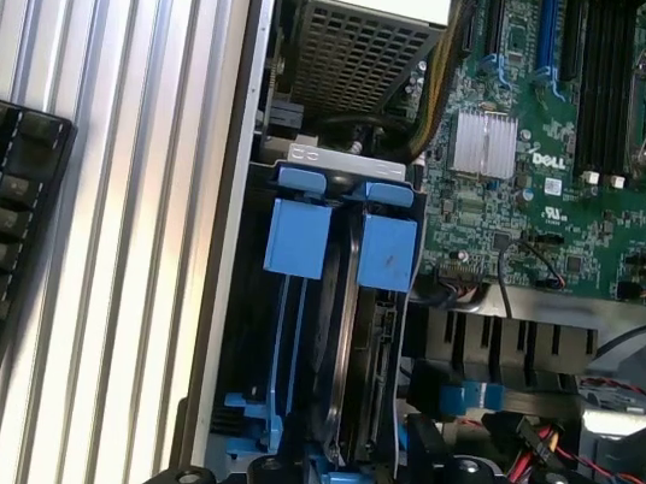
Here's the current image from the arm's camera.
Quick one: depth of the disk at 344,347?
0.175 m
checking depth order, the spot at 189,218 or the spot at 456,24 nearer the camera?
the spot at 456,24
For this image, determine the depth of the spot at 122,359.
0.307 m
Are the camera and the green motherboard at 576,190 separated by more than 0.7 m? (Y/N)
N
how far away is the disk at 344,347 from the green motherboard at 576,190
0.250 m
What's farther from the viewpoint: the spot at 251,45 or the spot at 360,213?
the spot at 360,213
